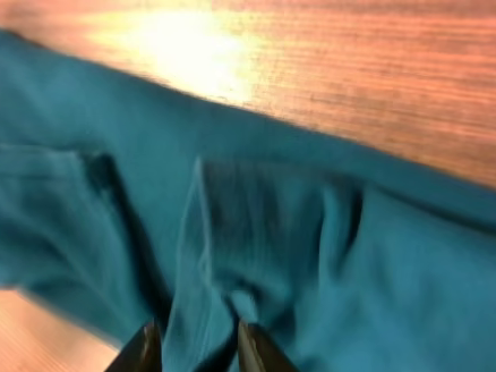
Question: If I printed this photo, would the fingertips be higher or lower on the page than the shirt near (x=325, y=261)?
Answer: lower

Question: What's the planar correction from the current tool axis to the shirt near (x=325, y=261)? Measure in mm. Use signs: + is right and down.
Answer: 54, 25

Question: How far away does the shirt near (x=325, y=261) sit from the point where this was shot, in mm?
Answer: 172

